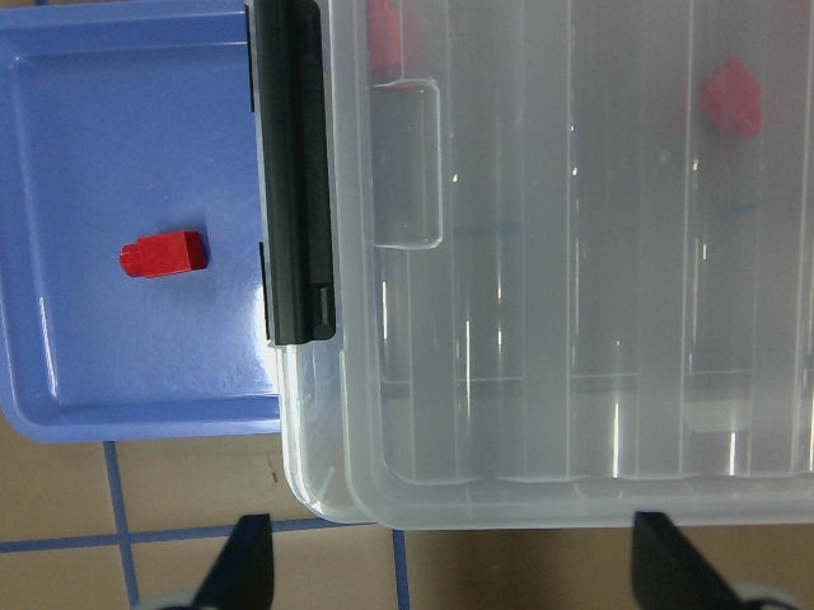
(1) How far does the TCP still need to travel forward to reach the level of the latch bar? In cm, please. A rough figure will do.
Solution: 16 centimetres.
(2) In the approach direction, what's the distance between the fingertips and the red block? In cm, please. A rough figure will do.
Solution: 30 centimetres.
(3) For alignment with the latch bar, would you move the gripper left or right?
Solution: Left.
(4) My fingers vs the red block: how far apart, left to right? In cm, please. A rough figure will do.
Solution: 20 centimetres left.
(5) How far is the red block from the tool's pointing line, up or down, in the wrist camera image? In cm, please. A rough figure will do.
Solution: 7 centimetres up.
